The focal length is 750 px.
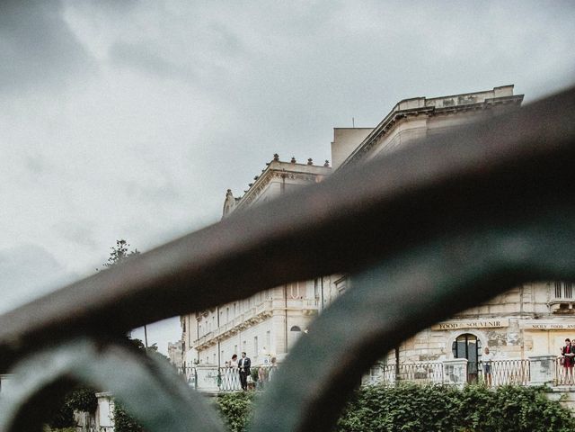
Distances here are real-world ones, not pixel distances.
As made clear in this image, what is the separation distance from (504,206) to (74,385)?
405 millimetres

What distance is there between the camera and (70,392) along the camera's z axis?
2.14 ft

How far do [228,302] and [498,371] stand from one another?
63.7 ft

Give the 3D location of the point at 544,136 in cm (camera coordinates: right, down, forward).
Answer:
(12, -4, 36)

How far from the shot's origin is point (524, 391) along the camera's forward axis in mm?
16688

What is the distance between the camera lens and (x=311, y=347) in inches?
18.1

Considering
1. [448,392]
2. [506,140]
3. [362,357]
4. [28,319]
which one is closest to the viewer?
[506,140]

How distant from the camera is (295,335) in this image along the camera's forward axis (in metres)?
0.50

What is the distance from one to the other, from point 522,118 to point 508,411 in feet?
57.4

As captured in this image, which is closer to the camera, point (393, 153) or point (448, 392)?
point (393, 153)

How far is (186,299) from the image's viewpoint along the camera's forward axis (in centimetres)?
52

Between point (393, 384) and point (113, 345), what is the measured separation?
1830 centimetres

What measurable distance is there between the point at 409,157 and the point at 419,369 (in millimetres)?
19520

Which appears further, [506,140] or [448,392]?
[448,392]

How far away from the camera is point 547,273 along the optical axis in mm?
379

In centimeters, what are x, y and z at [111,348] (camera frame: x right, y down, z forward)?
(-14, 10, 59)

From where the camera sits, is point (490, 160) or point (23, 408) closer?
point (490, 160)

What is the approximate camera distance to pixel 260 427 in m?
0.48

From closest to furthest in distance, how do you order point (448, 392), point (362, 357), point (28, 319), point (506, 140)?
point (506, 140) < point (362, 357) < point (28, 319) < point (448, 392)

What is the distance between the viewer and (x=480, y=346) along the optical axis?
2530 cm

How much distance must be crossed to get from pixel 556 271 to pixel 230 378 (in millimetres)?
21468

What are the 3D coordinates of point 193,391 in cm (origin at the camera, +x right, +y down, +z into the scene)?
(-7, 13, 57)

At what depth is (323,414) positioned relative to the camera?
46 centimetres
